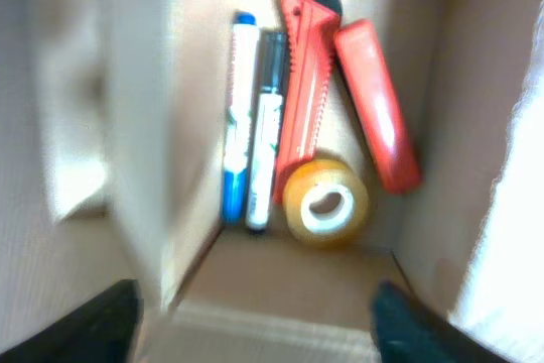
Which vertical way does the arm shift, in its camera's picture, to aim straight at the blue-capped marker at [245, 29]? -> Shift up.
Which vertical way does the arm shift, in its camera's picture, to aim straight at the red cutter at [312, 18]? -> Shift up.
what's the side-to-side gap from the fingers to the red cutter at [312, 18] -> About 3.7 cm to the right, I think.
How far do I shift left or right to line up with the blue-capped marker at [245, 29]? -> 0.4 cm to the left to line up with the blue-capped marker at [245, 29].
